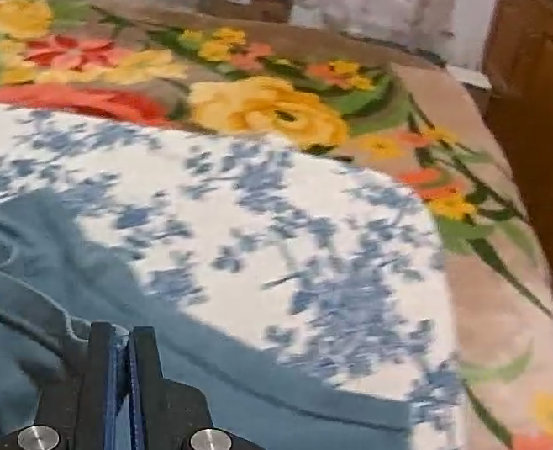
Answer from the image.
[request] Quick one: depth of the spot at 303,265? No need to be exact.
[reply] approx. 28 centimetres
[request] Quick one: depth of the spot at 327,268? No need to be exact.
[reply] approx. 28 centimetres
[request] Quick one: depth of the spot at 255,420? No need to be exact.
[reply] approx. 20 centimetres
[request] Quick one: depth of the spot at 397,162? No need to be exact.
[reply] approx. 92 centimetres
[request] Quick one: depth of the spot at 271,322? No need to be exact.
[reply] approx. 25 centimetres
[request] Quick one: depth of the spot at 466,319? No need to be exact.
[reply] approx. 66 centimetres
